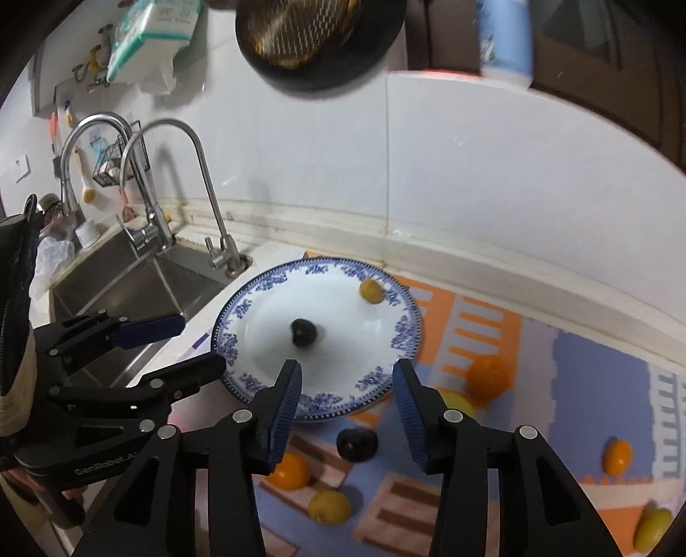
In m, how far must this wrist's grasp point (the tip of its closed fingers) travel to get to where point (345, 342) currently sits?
0.126

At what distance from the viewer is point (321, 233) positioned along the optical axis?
1.218 feet

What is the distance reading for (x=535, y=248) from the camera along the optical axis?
0.799 feet

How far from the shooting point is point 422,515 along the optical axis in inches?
5.22

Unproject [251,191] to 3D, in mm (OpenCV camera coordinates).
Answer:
(-163, -175, 403)

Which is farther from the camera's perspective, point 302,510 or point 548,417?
point 548,417

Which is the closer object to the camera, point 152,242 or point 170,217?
point 152,242

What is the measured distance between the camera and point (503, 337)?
24.3 cm

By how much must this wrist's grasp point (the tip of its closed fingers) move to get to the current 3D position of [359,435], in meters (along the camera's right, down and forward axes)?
(0.007, 0.062, 0.037)

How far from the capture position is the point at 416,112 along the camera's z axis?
0.218m

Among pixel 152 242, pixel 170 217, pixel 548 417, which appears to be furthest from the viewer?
pixel 170 217

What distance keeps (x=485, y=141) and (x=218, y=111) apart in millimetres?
395

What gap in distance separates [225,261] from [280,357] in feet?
0.653

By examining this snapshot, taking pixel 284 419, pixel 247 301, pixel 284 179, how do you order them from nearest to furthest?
pixel 284 419 < pixel 247 301 < pixel 284 179

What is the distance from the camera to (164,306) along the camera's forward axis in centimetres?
34.7

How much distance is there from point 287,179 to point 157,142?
0.426 m

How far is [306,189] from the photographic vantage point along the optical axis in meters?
0.351

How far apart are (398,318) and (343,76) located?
268 mm

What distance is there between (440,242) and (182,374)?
0.969ft

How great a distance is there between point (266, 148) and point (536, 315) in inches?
16.87

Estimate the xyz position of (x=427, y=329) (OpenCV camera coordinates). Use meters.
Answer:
(0.082, 0.036, 0.262)

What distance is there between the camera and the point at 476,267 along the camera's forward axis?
285mm

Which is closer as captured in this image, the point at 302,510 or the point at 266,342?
the point at 302,510

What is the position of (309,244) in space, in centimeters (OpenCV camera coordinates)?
(-5.7, -7.7, 39.4)

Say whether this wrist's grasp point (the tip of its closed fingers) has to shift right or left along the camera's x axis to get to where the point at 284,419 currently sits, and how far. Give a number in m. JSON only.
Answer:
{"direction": "left", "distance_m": 0.023}

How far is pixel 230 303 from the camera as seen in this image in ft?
0.953

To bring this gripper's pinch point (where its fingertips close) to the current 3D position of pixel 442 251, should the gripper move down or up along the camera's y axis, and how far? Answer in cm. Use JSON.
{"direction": "up", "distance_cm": 8.8}
